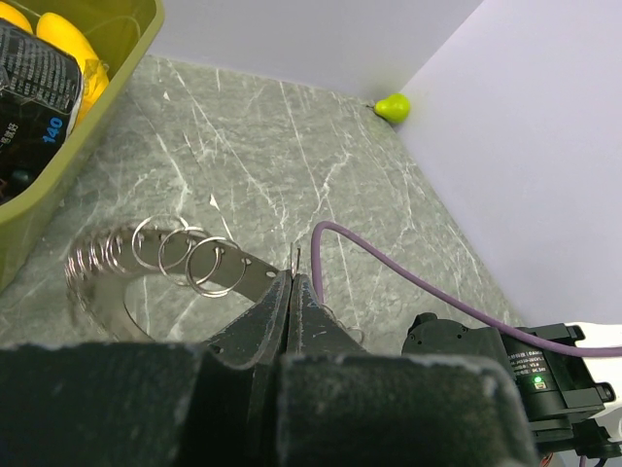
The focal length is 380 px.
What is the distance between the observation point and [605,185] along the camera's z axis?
0.726 m

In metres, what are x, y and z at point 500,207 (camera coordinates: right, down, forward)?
(0.435, -0.065, 0.866)

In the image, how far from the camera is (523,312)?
86.0cm

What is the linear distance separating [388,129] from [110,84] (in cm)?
77.6

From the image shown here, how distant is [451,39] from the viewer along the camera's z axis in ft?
2.924

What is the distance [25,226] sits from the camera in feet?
0.797

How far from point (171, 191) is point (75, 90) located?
0.687 feet

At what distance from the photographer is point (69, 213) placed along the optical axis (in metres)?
0.393

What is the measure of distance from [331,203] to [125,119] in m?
0.339

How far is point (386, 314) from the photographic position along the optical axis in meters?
0.584

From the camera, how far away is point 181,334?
39.2cm

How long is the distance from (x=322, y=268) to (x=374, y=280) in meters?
0.103

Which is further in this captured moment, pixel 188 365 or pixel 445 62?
pixel 445 62

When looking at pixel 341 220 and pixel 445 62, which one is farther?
pixel 445 62

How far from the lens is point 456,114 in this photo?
0.906 meters

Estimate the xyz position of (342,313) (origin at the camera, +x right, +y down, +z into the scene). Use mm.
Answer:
(46, 109, 535)

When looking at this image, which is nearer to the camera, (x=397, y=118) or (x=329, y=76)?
(x=329, y=76)
